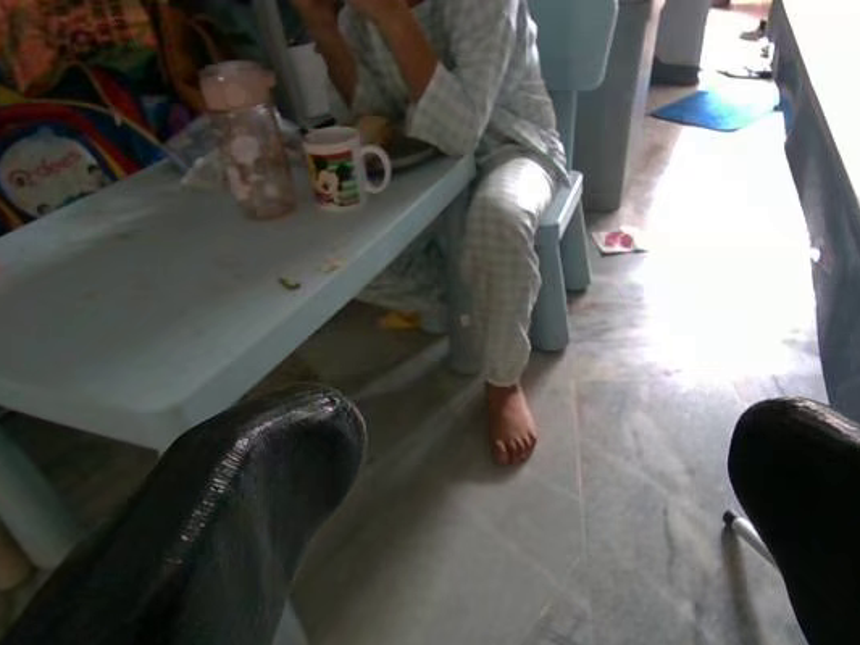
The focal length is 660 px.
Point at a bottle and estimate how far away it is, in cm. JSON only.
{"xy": [236, 87], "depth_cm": 82.0}
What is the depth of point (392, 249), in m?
0.90
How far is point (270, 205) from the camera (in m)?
0.91
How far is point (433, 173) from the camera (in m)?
1.03
